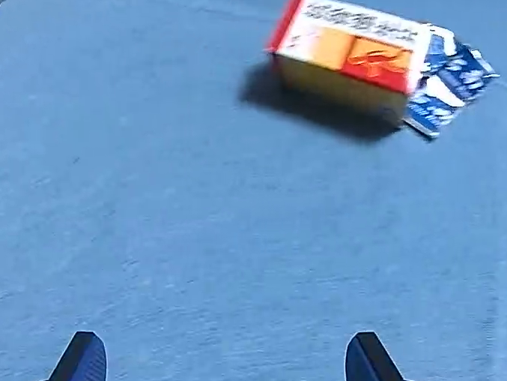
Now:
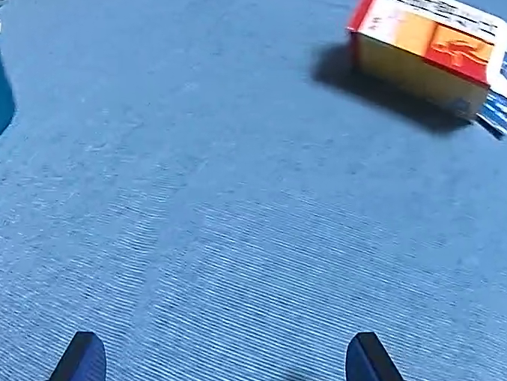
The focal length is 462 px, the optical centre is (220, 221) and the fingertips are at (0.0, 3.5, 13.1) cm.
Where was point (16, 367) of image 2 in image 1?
out of view
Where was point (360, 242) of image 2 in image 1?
[275, 256]
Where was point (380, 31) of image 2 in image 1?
[298, 49]
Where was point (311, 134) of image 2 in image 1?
[236, 154]
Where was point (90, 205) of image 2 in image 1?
[38, 233]
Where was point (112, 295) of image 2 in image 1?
[59, 317]
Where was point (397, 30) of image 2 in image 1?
[315, 46]
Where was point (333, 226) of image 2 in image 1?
[250, 242]
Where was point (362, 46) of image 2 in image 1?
[283, 65]
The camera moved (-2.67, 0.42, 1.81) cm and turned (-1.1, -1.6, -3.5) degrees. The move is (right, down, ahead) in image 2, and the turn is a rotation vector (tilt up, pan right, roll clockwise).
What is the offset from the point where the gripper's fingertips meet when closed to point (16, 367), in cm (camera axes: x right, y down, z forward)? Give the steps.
Match in image 1: out of view, so can't triangulate
Estimated depth ≈ 14.1 cm
Right of the camera ≈ -7.0 cm
Down from the camera ≈ 5.0 cm
From the fingertips = (right, down, depth) - fingertips = (-7.0, 5.0, 14.1) - (0.0, 3.5, 13.1) = (-7.0, 1.5, 1.0) cm
Would the fingertips close on that exact spot? no
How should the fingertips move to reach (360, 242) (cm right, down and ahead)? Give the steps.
Match in image 1: (275, 256)
Lens distortion: small
Corrected for the turn = (275, 256) rotated by (1.1, 1.6, 3.5) degrees = (286, 251)
Shift in x = 286 - 360 = -74 px
Pixels from centre = 286 - 220 = 66 px
Depth = (focal length × move right - pixels from centre × move ahead) / shift = (462 × (-2.67) - 66 × 1.81) / (-74) = (-1233.54 - 119.46) / (-74) = -1353 / (-74) = 18.3 cm
Right of the camera ≈ 5.7 cm
Down from the camera ≈ 0.9 cm
From the fingertips = (right, down, depth) - fingertips = (5.7, 0.9, 18.3) - (0.0, 3.5, 13.1) = (5.7, -2.6, 5.2) cm
Would the fingertips close on that exact spot? no
